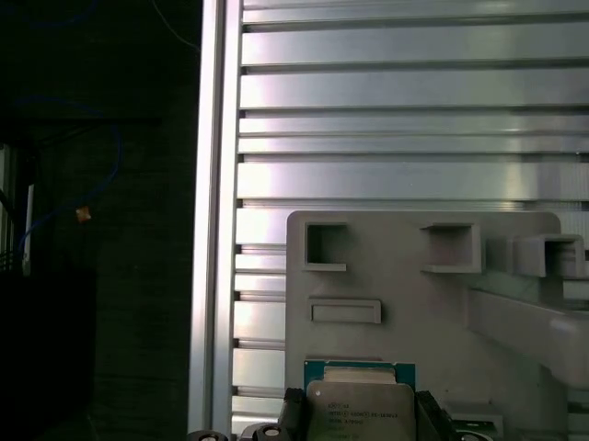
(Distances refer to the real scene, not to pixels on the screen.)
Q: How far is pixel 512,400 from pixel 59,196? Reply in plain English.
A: It's about 1454 mm.
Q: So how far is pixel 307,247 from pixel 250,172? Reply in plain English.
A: I get 80 mm.
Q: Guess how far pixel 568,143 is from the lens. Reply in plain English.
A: Maybe 300 mm.
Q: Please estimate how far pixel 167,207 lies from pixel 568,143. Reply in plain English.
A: About 1192 mm apart.
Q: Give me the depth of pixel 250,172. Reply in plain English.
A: About 308 mm.
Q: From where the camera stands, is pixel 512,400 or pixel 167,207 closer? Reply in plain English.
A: Pixel 512,400 is in front.
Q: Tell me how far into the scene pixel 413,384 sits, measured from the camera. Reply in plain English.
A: Maybe 151 mm.
